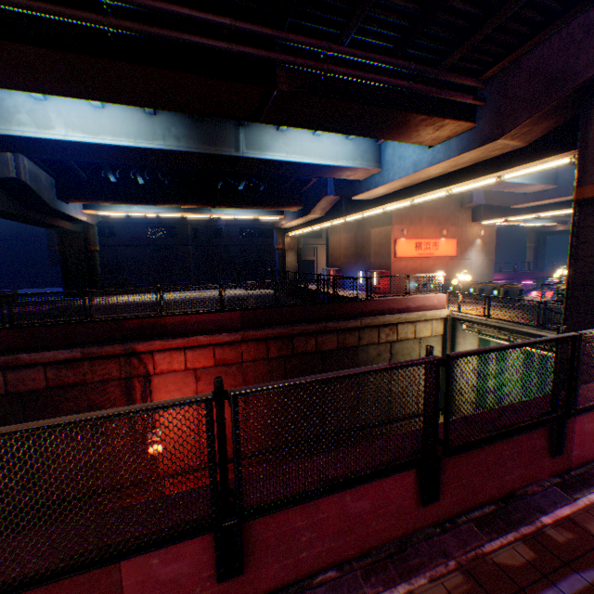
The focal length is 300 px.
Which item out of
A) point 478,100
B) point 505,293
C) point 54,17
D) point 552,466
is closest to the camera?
point 552,466

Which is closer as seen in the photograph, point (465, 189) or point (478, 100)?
point (478, 100)

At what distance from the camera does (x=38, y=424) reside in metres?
1.96

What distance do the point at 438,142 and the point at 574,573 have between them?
42.3 feet

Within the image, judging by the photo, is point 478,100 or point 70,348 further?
point 70,348

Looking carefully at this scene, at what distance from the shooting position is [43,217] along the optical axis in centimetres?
2092

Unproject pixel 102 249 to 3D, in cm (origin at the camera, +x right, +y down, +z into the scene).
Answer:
(-2574, -633, 3931)

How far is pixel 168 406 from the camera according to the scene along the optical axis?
2.27 meters

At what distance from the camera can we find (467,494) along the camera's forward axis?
12.5ft

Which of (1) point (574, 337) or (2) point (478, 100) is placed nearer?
(1) point (574, 337)

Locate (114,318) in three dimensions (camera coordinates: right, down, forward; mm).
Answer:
(-7417, 887, 12078)

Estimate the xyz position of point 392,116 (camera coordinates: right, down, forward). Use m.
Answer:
(3.07, -5.83, 9.59)

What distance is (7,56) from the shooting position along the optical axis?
643cm

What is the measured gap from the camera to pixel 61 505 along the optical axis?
37.8ft

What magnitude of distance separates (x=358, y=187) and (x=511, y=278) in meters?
30.4

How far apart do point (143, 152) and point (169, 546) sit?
44.7ft

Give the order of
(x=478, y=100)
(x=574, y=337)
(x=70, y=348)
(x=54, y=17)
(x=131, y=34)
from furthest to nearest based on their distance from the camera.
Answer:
(x=70, y=348) → (x=478, y=100) → (x=131, y=34) → (x=54, y=17) → (x=574, y=337)

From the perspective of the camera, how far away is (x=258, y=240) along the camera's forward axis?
45.9 meters

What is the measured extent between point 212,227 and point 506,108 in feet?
135

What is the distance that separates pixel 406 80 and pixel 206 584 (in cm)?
1215

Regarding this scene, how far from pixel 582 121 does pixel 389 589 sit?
1139 cm

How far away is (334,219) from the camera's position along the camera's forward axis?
2355 centimetres

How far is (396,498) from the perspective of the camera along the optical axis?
11.2 ft
